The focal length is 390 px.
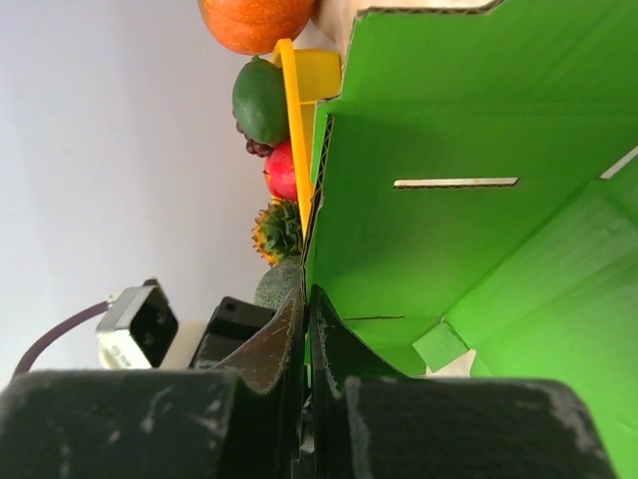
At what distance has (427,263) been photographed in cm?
17.3

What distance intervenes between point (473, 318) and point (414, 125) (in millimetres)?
131

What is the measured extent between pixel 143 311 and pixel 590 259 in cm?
23.3

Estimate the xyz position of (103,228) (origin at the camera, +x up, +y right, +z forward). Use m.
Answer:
(0.026, -0.374, 0.672)

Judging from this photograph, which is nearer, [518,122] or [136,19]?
[518,122]

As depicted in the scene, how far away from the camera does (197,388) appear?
33 mm

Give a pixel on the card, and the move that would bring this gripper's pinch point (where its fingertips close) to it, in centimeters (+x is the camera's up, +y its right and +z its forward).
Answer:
[449,131], offset (5.2, 4.1, -3.8)

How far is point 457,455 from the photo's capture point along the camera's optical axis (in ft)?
0.098

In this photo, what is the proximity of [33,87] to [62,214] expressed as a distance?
0.207m

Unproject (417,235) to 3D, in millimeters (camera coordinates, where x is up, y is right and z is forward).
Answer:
(3, 39, 154)

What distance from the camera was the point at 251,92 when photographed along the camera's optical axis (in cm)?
38.3

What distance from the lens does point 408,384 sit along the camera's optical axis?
0.033m

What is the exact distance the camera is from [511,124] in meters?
0.111

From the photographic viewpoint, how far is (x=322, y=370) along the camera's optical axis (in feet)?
0.246

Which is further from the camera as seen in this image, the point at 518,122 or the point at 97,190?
the point at 97,190

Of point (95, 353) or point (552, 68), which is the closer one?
point (552, 68)

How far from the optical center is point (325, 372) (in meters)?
0.074

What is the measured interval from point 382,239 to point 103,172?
65.4cm
